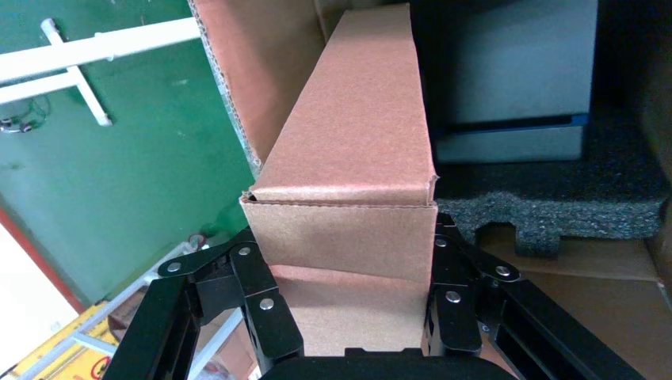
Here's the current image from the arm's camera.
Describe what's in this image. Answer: A black gripper holds a brown cardboard box at an open carton with dark foam and a grey boxy object inside, above a green floor with white metal legs and a ladder-like frame nearby.
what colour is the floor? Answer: The floor is green.
I'm wondering how far the grey block at [507, 71] is from the spot at pixel [573, 153]. Answer: 0.124 m
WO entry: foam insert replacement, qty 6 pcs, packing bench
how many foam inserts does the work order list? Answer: The work order lists 6 pcs.
How far away does the spot at pixel [508, 81] sit from the point where this was shot? Answer: 0.418 m
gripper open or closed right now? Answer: Closed around a cardboard box
Find the depth of the grey block at [507, 71]. Answer: 0.413 m
Along the viewing direction, how far away is the spot at pixel [544, 24]? Answer: 0.374 m
